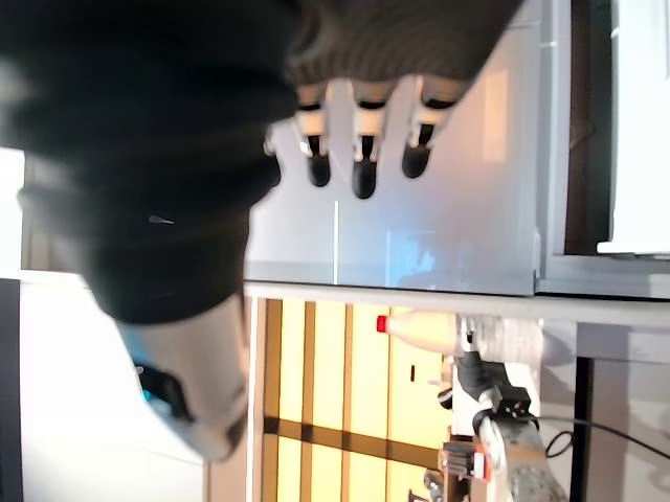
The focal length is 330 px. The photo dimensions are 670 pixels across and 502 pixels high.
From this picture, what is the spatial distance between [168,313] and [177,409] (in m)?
0.032

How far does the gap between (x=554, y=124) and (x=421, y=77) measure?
45.7cm

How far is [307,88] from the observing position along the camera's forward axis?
0.102m

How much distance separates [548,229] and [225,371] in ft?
1.580

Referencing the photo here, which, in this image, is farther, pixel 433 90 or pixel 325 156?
pixel 325 156

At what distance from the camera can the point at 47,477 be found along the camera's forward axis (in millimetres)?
1119

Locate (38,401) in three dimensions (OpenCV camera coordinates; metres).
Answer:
(-0.978, 0.465, 1.128)

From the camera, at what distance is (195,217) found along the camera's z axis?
0.190ft

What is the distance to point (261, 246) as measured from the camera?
58.5 centimetres

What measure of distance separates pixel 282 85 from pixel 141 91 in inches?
0.93

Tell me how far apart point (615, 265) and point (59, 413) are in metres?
1.499

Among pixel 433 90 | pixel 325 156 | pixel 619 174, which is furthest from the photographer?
pixel 619 174

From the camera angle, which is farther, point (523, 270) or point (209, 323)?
point (523, 270)

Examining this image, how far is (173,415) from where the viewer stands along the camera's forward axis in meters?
0.083

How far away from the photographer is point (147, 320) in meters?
0.064

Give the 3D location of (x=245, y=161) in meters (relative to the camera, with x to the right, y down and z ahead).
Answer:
(-0.014, -0.020, 0.061)

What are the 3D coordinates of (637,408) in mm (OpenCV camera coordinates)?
(370, 168, 386)

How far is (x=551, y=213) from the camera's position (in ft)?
1.420

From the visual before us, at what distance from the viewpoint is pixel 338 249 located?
1.740ft

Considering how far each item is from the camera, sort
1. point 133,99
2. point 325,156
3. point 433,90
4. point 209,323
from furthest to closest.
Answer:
point 325,156 → point 433,90 → point 209,323 → point 133,99

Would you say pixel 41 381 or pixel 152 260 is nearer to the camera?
pixel 152 260

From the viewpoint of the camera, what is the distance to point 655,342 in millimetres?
381

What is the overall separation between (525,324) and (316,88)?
0.439 meters
